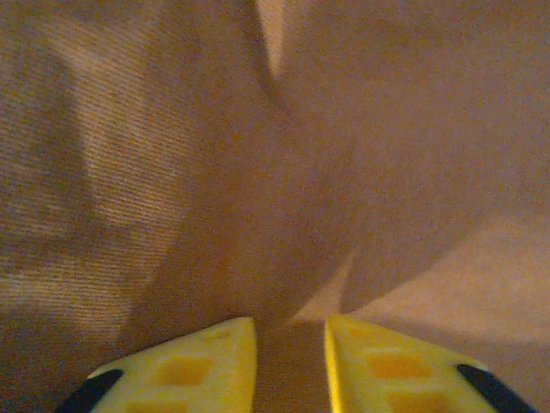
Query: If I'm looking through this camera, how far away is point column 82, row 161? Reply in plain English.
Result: Relative to the camera, point column 82, row 161 sits at a depth of 6.3 cm.
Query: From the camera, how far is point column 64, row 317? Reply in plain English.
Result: Point column 64, row 317 lies at roughly 6.5 cm from the camera.
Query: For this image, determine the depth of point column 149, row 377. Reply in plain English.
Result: From where the picture was taken, point column 149, row 377 is about 6.2 cm away.
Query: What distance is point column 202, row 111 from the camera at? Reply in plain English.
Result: From the viewpoint of this photo, point column 202, row 111 is 7.6 cm away.
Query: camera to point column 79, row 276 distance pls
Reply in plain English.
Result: Measured from the camera, point column 79, row 276 is 6.6 cm away.
